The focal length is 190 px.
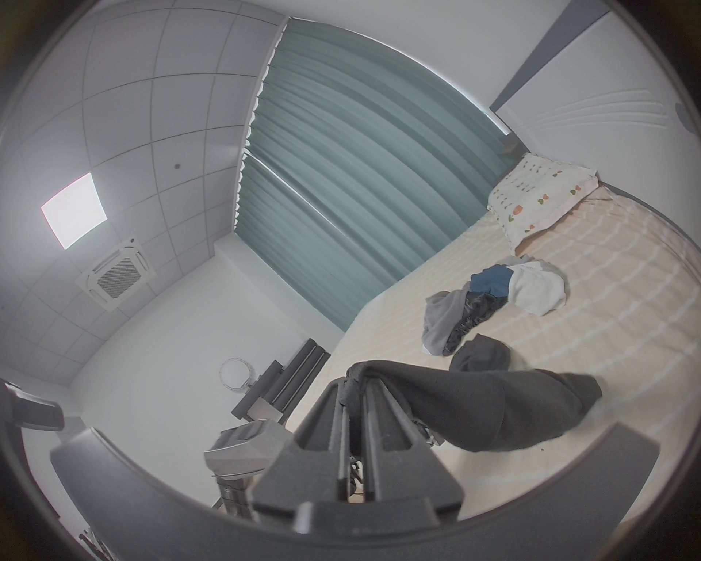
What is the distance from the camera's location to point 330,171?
5.624 feet

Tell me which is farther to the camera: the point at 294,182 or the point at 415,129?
the point at 294,182

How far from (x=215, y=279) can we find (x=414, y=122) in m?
3.639

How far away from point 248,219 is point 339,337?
8.277ft

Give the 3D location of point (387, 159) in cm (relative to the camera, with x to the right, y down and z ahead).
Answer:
(32.0, -102.9, 142.9)

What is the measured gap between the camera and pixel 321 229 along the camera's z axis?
221.5 centimetres

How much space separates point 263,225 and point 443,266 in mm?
2590

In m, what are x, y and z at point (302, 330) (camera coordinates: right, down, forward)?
(-0.781, 0.818, 3.027)

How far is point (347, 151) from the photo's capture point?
1.526 metres

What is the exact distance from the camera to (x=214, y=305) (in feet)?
9.138

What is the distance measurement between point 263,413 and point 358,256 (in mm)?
2626

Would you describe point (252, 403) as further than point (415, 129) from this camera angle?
Yes

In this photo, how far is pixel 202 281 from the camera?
2.837 metres

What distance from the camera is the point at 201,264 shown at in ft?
9.651

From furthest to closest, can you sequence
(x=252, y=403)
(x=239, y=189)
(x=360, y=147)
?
(x=239, y=189), (x=252, y=403), (x=360, y=147)

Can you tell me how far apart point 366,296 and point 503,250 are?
6.381 ft

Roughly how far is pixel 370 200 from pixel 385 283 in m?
0.982

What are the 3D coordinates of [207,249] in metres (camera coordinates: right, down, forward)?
(-2.527, -0.562, 2.864)

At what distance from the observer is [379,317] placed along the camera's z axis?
1411 millimetres

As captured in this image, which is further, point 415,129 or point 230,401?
point 230,401

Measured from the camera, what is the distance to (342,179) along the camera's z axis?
5.639 ft

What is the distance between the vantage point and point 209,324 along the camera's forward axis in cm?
261.4

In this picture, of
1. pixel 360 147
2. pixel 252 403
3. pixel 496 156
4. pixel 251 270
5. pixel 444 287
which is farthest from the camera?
pixel 251 270
